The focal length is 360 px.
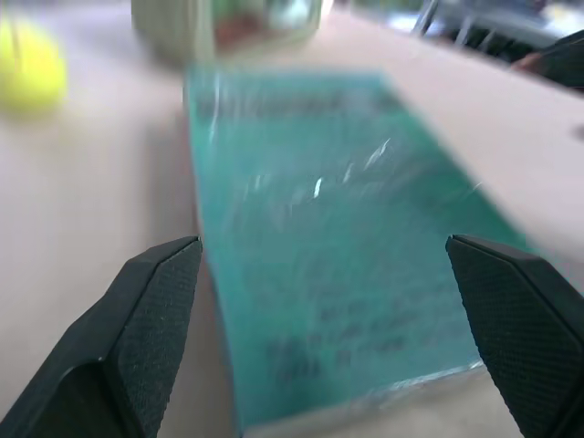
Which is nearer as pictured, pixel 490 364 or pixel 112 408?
pixel 112 408

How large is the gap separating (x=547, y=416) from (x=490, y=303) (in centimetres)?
2.4

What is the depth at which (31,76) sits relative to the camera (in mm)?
261

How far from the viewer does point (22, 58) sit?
258 mm

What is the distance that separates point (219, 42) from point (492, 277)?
36.1 cm

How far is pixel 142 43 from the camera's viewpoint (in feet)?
1.354

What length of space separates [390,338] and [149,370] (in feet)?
0.300

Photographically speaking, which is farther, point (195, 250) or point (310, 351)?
point (310, 351)

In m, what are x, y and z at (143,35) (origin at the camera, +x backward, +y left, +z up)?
(-0.401, 0.168, 0.212)

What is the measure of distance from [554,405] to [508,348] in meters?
0.013

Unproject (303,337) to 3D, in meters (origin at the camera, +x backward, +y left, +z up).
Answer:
(-0.129, -0.004, -0.042)

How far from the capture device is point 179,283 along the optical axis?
83 mm

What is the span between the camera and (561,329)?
0.198 feet

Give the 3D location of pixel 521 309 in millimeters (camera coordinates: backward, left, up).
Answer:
(-70, -45, -18)

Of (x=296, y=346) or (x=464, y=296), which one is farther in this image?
(x=296, y=346)

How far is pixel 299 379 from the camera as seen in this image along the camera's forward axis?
0.387ft

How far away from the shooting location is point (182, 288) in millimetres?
86

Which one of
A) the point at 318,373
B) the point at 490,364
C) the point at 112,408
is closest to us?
the point at 112,408

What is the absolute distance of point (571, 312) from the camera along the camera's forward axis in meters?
0.062

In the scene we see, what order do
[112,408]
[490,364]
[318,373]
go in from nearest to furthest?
[112,408] < [490,364] < [318,373]

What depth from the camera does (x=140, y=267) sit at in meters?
0.074

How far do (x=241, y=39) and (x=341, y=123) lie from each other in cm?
20.7
